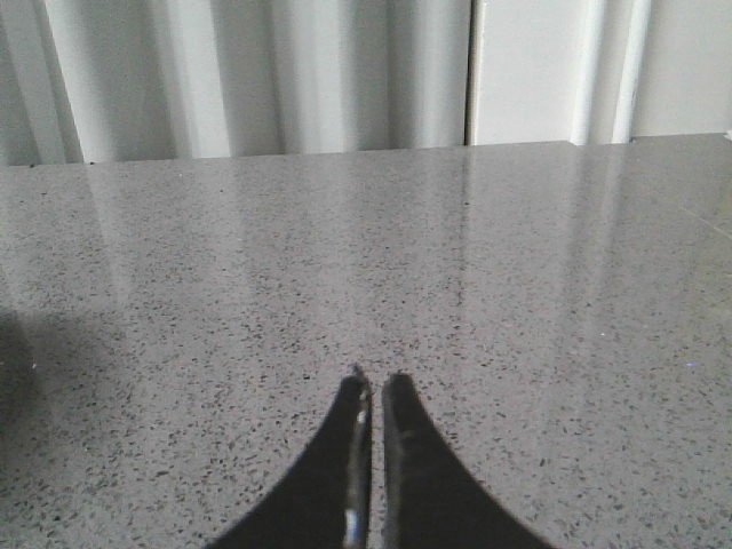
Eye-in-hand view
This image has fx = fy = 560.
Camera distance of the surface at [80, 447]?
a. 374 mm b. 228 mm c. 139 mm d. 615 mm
b.
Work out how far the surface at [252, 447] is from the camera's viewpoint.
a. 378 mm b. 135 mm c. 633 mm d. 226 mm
d.
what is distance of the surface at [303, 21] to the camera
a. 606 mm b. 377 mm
a.
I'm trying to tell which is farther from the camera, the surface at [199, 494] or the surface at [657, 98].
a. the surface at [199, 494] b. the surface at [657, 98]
b.
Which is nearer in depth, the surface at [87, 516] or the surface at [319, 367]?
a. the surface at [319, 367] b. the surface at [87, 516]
b.
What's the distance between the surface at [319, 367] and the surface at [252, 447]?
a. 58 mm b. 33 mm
a.
